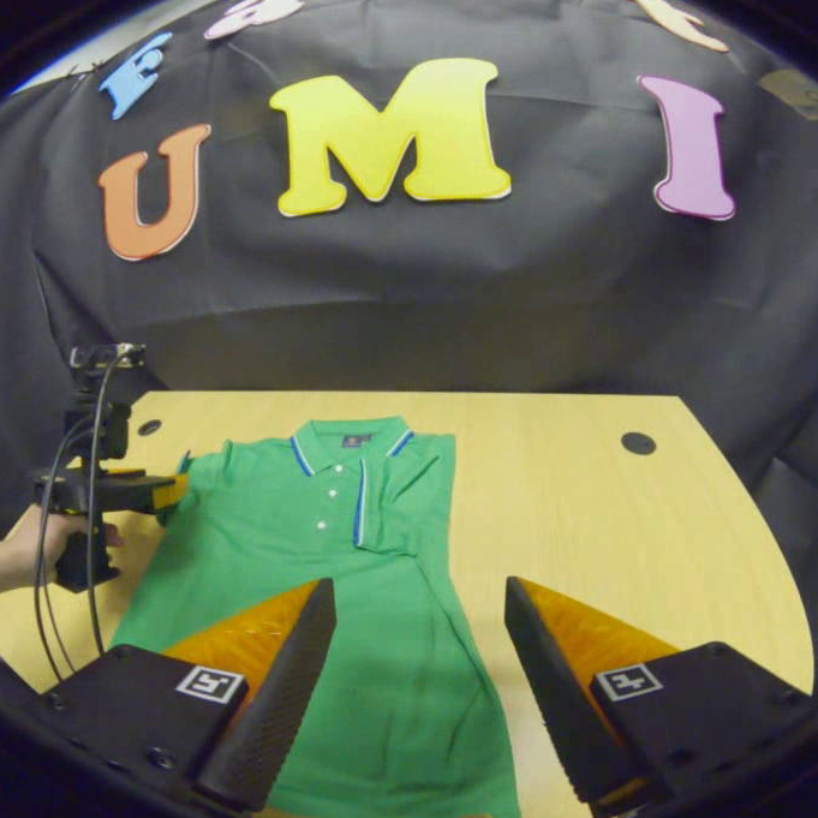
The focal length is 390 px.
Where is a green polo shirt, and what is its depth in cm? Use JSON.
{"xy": [316, 503], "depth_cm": 43.5}
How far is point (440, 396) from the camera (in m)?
0.648
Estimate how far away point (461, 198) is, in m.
0.449
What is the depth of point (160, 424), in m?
0.624
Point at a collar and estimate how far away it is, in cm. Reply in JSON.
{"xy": [392, 431], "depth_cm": 55.6}
